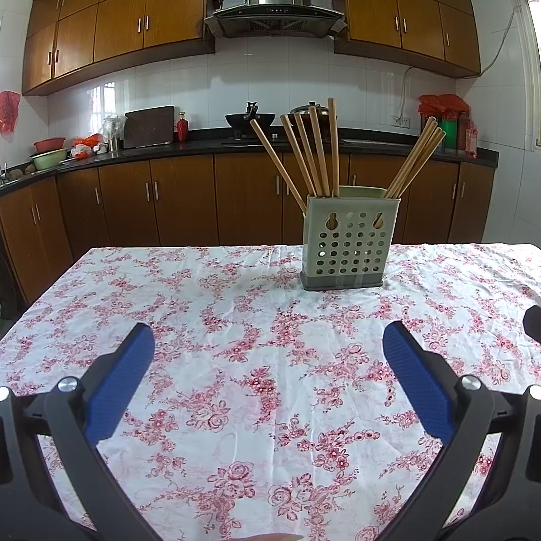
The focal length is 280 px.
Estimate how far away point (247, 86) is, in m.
1.761
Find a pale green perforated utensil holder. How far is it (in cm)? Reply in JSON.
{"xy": [350, 228], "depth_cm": 36.6}
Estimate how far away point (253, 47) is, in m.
1.638
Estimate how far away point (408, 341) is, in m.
0.092
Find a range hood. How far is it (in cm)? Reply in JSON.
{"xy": [275, 10], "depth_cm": 118.0}
